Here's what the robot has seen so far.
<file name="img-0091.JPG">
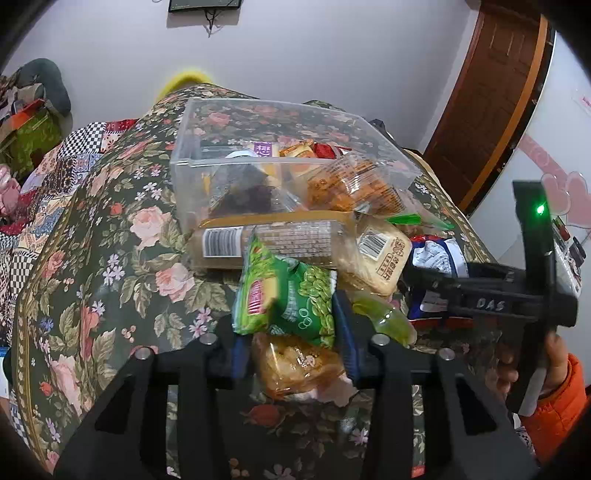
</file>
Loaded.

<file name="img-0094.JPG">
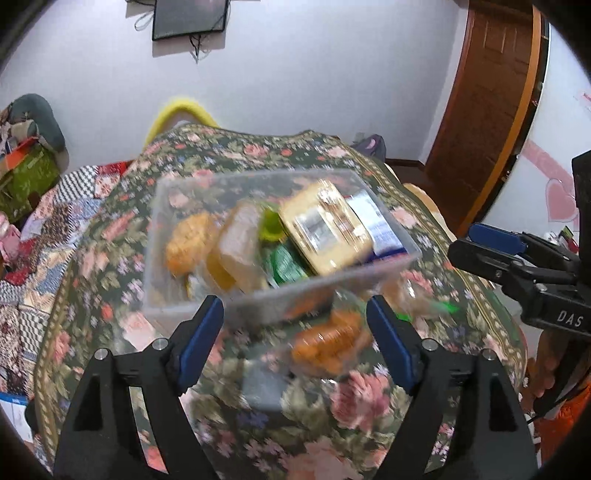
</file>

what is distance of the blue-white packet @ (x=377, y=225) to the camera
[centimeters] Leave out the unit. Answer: 22.1
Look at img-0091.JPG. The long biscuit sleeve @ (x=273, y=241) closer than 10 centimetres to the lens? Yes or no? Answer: No
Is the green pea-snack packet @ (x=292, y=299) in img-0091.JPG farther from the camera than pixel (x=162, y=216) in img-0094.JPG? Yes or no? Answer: No
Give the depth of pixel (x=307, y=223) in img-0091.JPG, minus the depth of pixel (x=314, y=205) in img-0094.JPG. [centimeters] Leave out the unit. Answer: -4.7
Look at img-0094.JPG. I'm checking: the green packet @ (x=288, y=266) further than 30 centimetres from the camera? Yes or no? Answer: No
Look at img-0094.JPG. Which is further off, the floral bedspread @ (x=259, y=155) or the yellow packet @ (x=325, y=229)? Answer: floral bedspread
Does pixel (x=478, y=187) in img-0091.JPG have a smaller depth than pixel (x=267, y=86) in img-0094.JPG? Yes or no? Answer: Yes
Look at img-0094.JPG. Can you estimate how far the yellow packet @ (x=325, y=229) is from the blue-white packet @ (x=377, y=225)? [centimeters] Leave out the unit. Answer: 7.1
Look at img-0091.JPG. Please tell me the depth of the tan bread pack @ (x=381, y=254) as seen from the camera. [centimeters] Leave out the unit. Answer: 17.0
